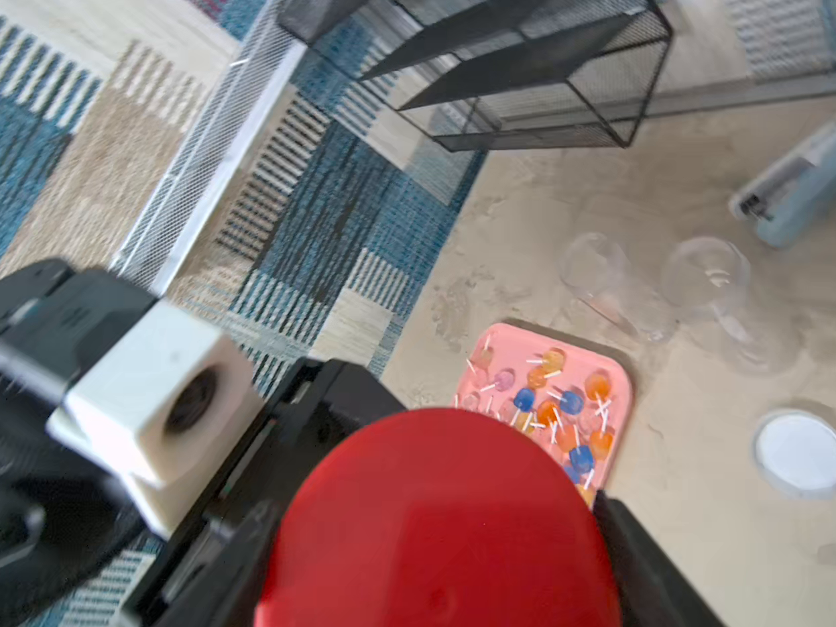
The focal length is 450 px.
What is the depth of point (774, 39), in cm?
42.9
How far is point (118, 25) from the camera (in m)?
0.555
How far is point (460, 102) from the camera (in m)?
0.748
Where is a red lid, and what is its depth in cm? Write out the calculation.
Pixel: (439, 572)
Opposite edges: (274, 546), (603, 544)
Apparent size = √((603 − 274)² + (546 − 544)²) = 329 px
Real size ≈ 5.9 cm
Depth = focal length × real size / apparent size = 450 × 5.9 / 329 = 8.1 cm
